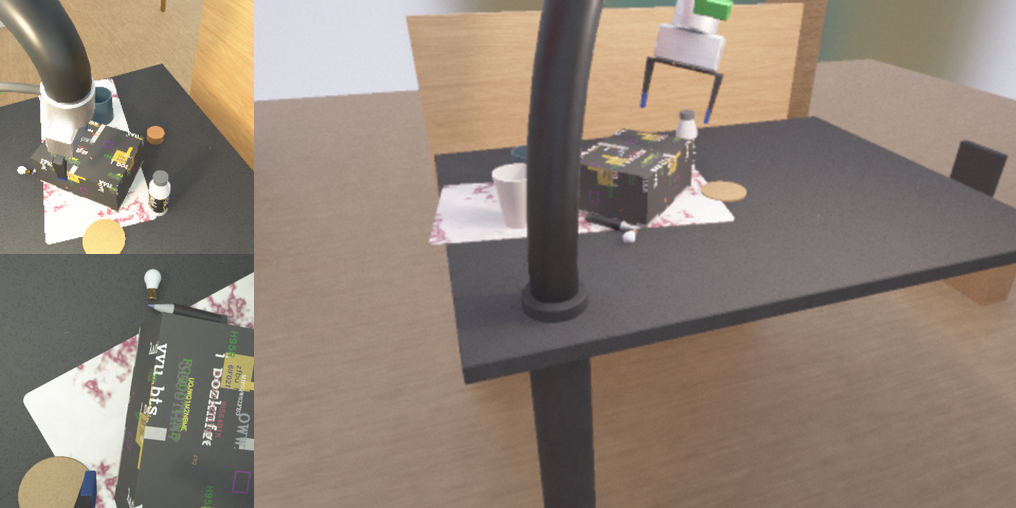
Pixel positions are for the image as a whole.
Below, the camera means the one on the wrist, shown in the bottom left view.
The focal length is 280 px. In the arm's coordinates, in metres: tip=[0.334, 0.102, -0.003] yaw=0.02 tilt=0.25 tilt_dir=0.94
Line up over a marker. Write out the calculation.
Marker: pixel (190, 312)
Spot straight below the gripper: (151, 449)
Gap right in the image: about 0.069 m
Gap up in the image: about 0.137 m
Image right, in the arm's axes = (cos(yaw), sin(yaw)) = (cos(0.02), sin(0.02)) = (1.000, 0.020)
Image up, in the arm's axes = (-sin(yaw), cos(yaw)) = (-0.020, 1.000)
Move = gap right * image right + gap up * image up = 0.069 * (1.000, 0.020) + 0.137 * (-0.020, 1.000) = (0.066, 0.138) m
Target = tip + move = (0.334, 0.102) + (0.066, 0.138) = (0.400, 0.240) m
Length of the move = sqrt(0.066^2 + 0.138^2) = 0.153 m
Already lined up (within 0.02 m)? 0.153 >= 0.02, so no
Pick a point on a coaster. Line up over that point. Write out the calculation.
Coaster: pixel (52, 483)
Spot straight below the gripper: (151, 449)
Gap right in the image: about -0.096 m
Gap up in the image: about -0.061 m
Image right, in the arm's axes = (cos(yaw), sin(yaw)) = (cos(0.02), sin(0.02)) = (1.000, 0.020)
Image up, in the arm's axes = (-sin(yaw), cos(yaw)) = (-0.020, 1.000)
Move = gap right * image right + gap up * image up = -0.096 * (1.000, 0.020) + (-0.061) * (-0.020, 1.000) = (-0.095, -0.063) m
Target = tip + move = (0.334, 0.102) + (-0.095, -0.063) = (0.239, 0.039) m
Length of the move = sqrt((-0.095)^2 + (-0.063)^2) = 0.114 m
Already lined up (within 0.02 m)? 0.114 >= 0.02, so no
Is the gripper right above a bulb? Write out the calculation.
Bulb: pixel (152, 283)
Spot straight below the gripper: (151, 449)
Gap right in the image: about 0.024 m
Gap up in the image: about 0.169 m
Image right, in the arm's axes = (cos(yaw), sin(yaw)) = (cos(0.02), sin(0.02)) = (1.000, 0.020)
Image up, in the arm's axes = (-sin(yaw), cos(yaw)) = (-0.020, 1.000)
Move = gap right * image right + gap up * image up = 0.024 * (1.000, 0.020) + 0.169 * (-0.020, 1.000) = (0.021, 0.169) m
Target = tip + move = (0.334, 0.102) + (0.021, 0.169) = (0.355, 0.271) m
Length of the move = sqrt(0.021^2 + 0.169^2) = 0.170 m
Lined up (within 0.02 m)? 0.170 >= 0.02, so no
